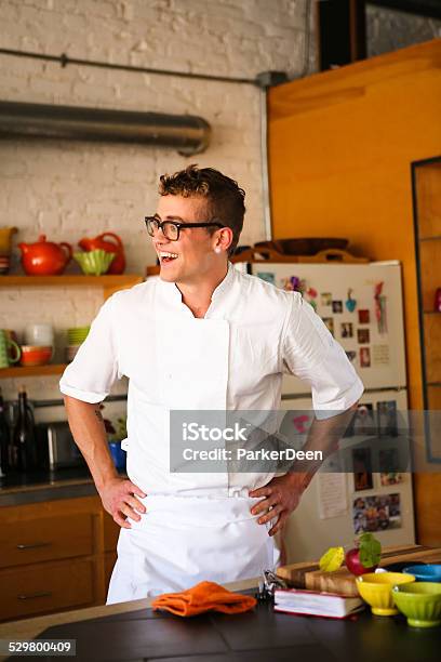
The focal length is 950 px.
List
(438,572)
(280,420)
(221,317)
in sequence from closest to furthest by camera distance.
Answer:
(438,572) → (221,317) → (280,420)

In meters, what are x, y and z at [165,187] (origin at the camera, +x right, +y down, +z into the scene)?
(-0.14, -0.37, 2.44)

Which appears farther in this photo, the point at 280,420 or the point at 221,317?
the point at 280,420

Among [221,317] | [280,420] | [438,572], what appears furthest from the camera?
[280,420]

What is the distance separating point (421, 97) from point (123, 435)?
2082mm

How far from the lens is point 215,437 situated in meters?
2.45

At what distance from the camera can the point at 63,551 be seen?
379 cm

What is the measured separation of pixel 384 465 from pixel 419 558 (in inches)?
89.8

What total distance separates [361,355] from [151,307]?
200 cm

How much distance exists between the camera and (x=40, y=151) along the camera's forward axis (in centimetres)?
441

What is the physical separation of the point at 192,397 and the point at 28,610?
167 cm

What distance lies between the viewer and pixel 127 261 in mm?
4660

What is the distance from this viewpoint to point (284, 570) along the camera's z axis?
2.00m

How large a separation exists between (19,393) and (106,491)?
5.67 ft

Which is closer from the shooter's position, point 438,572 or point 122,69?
point 438,572

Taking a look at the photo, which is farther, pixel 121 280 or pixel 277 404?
pixel 121 280

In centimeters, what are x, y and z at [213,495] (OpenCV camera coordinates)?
(-2, 42, 243)

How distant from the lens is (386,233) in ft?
14.9

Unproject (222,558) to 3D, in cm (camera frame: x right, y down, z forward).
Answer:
(0, 58, 242)

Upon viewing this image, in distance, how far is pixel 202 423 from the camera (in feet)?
8.07

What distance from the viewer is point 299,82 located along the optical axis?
4867 millimetres

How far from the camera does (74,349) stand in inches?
170

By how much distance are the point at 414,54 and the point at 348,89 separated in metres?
0.40
